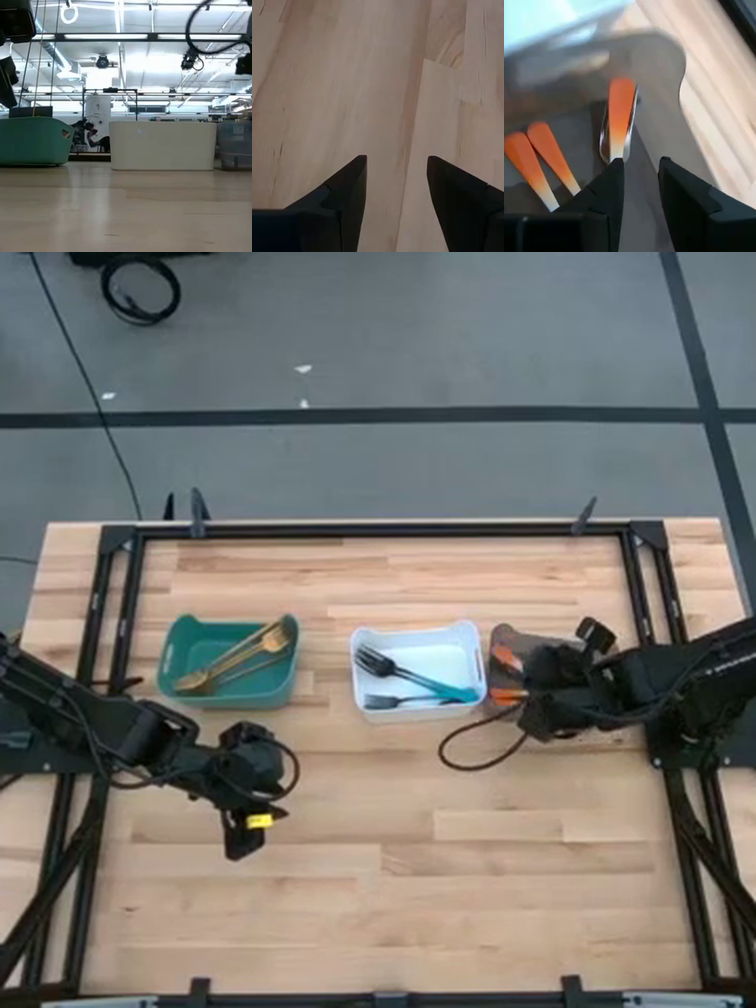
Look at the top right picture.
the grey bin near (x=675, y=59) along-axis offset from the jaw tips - 17 cm
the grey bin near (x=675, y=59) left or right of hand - right
